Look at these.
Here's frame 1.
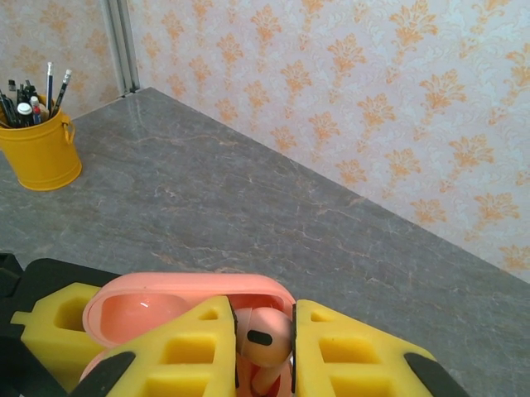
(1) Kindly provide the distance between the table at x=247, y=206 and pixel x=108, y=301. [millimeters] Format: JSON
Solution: {"value_mm": 450}
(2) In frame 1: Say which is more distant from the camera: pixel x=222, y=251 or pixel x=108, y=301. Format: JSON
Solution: {"value": "pixel x=222, y=251"}
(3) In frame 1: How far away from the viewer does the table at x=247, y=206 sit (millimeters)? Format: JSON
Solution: {"value_mm": 538}
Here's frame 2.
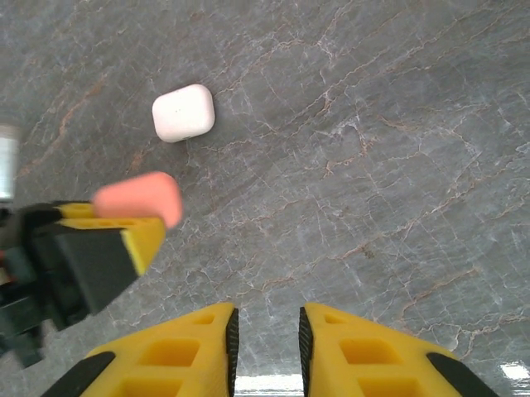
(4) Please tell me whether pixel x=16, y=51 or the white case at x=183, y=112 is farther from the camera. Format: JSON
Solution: {"value": "pixel x=16, y=51"}
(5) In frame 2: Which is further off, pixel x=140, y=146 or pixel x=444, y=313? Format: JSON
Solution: {"value": "pixel x=140, y=146"}
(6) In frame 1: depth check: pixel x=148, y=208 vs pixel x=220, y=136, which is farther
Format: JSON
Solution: {"value": "pixel x=220, y=136"}
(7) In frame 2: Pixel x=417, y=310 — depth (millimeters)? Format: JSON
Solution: {"value_mm": 235}
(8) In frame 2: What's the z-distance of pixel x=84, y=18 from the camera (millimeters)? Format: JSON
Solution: {"value_mm": 356}
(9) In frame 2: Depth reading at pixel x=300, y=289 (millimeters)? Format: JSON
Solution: {"value_mm": 265}
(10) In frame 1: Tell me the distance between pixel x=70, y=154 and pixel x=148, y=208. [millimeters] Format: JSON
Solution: {"value_mm": 150}
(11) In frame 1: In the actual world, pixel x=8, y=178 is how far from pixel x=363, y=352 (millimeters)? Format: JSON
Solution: {"value_mm": 628}
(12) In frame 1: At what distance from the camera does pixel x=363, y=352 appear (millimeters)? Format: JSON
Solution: {"value_mm": 70}
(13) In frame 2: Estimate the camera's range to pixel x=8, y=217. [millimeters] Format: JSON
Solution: {"value_mm": 184}
